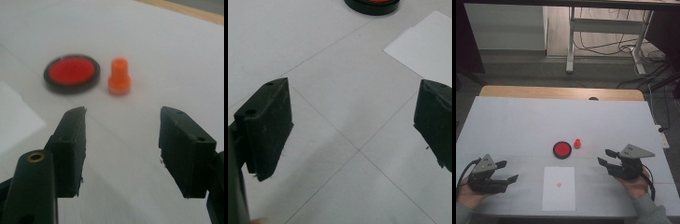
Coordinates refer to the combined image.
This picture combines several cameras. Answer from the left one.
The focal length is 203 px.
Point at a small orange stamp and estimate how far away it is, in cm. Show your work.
Location: (119, 77)
Edges: (119, 58), (119, 95)
Span in the image = 95 - 58 = 37 px
Actual span: about 4.1 cm
Depth = focal length * actual span / span in the image = 203 * 4.1 / 37 = 22.5 cm
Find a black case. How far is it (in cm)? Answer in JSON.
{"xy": [72, 73], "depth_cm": 24.1}
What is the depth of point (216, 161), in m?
0.070
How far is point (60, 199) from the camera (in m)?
0.151
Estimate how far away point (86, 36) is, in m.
0.332
